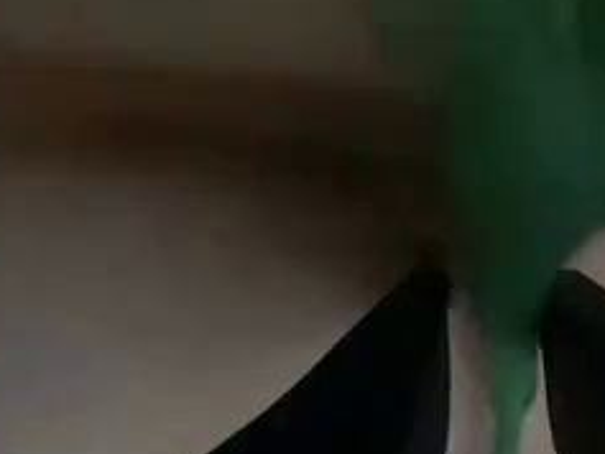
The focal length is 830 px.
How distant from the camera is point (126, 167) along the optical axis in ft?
0.29

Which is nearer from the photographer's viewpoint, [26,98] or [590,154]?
[26,98]

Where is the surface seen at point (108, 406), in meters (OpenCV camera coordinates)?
(-0.024, 0.022, 0.111)

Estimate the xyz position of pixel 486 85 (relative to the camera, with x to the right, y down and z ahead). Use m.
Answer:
(0.021, -0.016, 0.091)

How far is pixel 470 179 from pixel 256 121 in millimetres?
28

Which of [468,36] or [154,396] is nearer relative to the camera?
[468,36]

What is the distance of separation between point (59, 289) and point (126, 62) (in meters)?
0.03

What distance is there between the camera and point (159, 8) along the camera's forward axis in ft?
0.26

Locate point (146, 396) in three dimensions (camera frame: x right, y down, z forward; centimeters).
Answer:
(-1.9, 2.1, 11.1)

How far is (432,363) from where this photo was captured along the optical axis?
8.0cm

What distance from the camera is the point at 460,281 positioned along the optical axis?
111mm

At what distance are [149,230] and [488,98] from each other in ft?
0.13

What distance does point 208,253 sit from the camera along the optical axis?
9.9cm

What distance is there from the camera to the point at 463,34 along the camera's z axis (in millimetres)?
85

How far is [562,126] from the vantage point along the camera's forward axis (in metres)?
0.10

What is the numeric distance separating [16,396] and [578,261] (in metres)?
0.07

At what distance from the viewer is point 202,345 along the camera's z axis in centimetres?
10.8

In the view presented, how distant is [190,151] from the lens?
89 mm

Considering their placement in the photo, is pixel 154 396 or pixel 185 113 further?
pixel 154 396

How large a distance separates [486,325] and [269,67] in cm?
5.4

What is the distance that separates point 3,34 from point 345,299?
0.05 metres
